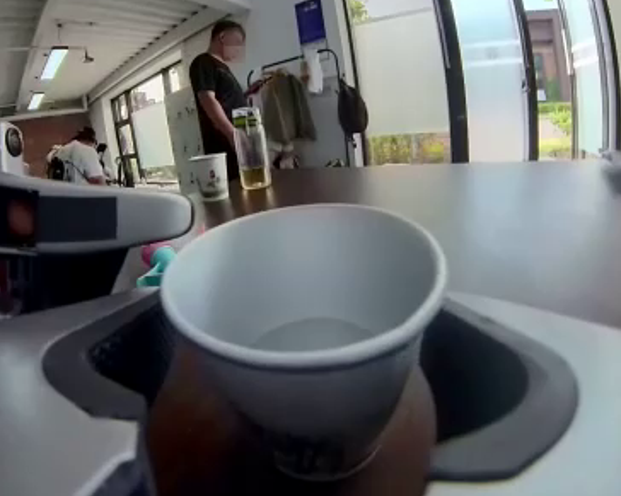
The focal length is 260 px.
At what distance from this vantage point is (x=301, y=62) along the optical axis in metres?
1.960

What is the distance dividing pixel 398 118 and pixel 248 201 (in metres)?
2.394

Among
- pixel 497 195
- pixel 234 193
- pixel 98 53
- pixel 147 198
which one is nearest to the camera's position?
pixel 147 198

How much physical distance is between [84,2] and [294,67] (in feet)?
8.062

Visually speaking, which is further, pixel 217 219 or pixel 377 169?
pixel 377 169

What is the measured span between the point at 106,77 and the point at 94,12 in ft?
9.712

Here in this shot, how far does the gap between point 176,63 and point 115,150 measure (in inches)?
119.87

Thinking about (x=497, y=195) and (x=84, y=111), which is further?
(x=84, y=111)

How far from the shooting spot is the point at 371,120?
2395mm

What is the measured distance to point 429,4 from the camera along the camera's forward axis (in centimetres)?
155.2

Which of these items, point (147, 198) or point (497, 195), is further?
point (497, 195)

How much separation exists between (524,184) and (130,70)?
5.454 metres

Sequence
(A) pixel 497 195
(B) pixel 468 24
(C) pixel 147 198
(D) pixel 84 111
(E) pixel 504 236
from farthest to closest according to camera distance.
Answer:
(D) pixel 84 111
(B) pixel 468 24
(A) pixel 497 195
(E) pixel 504 236
(C) pixel 147 198

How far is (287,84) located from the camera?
200.0 centimetres

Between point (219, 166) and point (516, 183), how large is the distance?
1.669ft

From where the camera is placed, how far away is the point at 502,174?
393 millimetres

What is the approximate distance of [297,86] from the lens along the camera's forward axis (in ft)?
6.668

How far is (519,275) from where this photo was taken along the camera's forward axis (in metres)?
0.176

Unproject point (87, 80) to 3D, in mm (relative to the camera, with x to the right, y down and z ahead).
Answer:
(-4718, -3156, 3438)

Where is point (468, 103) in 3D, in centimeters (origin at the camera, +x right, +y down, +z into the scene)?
(148.6, -121.7, 189.8)

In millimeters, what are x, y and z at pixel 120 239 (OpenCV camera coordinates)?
(-80, 1, 94)

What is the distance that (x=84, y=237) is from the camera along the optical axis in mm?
84

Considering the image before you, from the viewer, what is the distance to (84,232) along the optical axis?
8.4 cm
